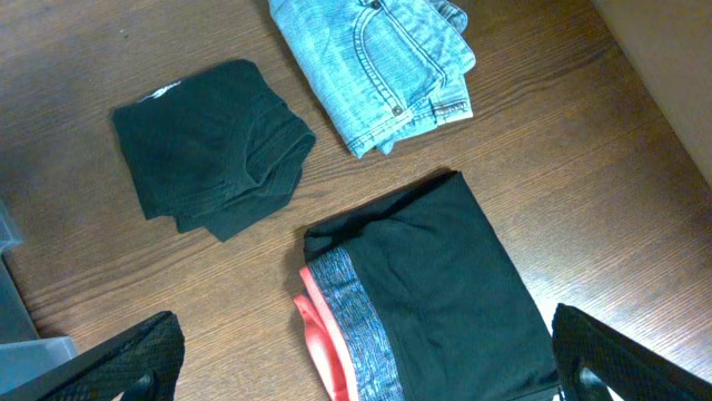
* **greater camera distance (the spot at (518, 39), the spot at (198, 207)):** The spot at (518, 39)
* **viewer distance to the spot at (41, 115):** 14.5 inches
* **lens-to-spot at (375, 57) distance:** 13.8 inches
